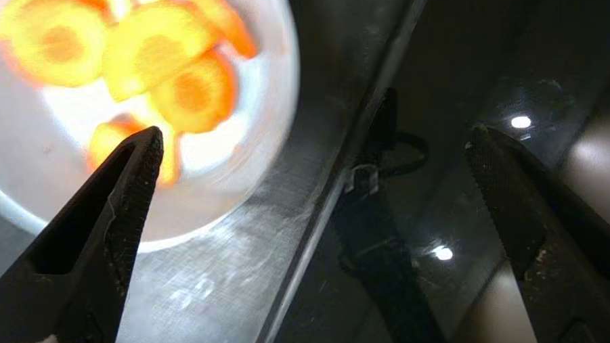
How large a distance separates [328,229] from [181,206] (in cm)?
6.9

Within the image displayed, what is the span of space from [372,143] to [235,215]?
2.76 inches

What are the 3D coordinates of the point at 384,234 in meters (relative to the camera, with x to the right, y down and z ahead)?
(0.037, 0.030, 0.208)

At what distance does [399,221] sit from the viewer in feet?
0.678

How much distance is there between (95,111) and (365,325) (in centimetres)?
16.3

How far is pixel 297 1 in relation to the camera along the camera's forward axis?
0.586 ft

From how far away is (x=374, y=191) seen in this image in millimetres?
203

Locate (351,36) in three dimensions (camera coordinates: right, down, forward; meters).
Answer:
(0.019, -0.057, 0.181)

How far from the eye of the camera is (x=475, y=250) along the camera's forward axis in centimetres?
20.9

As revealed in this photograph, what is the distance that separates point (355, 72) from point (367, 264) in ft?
0.299

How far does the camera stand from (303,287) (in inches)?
8.36

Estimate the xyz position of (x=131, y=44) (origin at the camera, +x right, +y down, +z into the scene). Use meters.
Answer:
(-0.069, -0.051, 0.169)

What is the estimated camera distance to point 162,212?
179 mm

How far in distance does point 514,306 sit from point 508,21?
13.3 cm

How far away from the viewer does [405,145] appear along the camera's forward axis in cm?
19.8

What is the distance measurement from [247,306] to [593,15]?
199mm

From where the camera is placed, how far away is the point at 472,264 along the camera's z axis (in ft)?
0.691

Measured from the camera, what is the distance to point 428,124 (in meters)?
0.196
